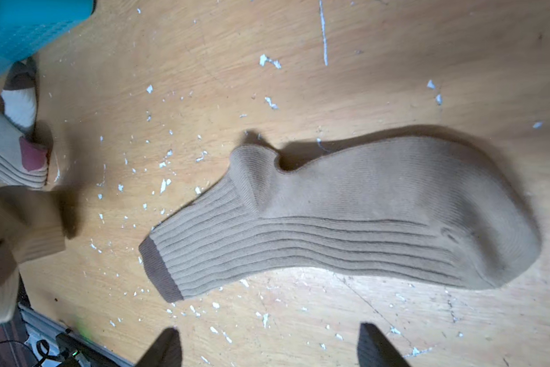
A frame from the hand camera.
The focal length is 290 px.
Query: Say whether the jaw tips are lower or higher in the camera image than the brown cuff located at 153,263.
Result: Lower.
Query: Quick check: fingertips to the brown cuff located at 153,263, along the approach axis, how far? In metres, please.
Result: 0.171 m.
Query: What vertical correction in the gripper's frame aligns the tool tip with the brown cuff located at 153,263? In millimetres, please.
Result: 125 mm down.
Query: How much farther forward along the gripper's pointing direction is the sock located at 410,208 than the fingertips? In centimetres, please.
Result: 7.2 cm.
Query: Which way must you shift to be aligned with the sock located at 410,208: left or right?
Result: Right.
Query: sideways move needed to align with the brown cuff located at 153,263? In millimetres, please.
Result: 113 mm left.
